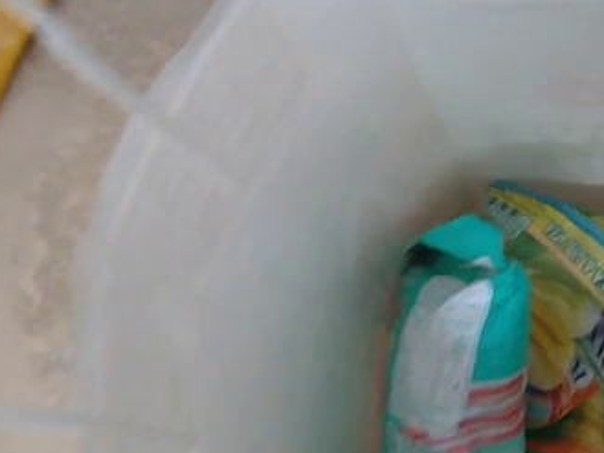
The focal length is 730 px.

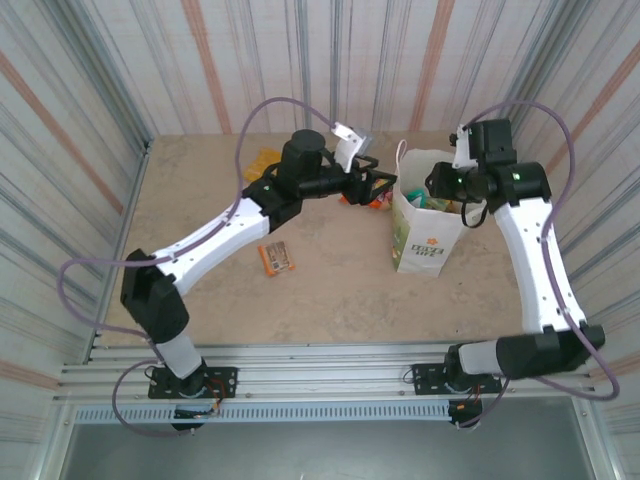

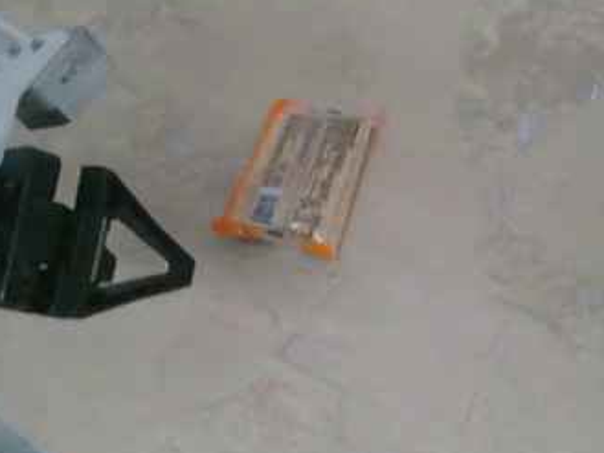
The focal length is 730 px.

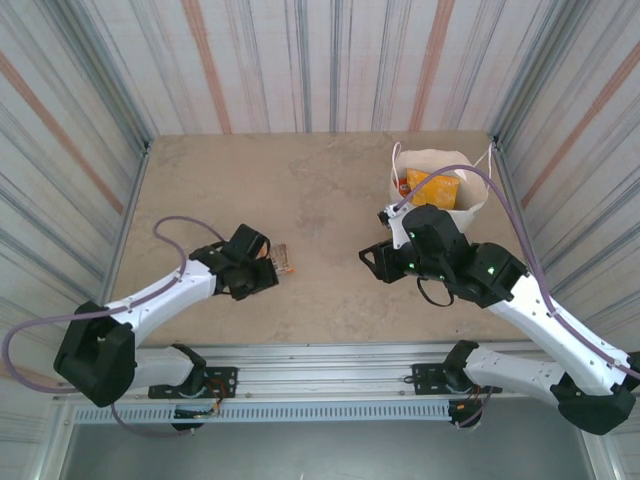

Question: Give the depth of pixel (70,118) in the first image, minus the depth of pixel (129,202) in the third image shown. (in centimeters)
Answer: 18.1

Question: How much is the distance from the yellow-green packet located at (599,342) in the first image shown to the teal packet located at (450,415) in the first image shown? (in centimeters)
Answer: 6.2

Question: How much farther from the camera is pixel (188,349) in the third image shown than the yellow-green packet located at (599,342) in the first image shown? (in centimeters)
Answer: 18.4

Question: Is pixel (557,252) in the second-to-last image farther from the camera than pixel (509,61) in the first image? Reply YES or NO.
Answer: YES

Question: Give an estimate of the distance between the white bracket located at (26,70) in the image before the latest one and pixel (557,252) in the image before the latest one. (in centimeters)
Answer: 26.7

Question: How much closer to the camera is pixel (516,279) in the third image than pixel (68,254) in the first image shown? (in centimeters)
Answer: 11.1

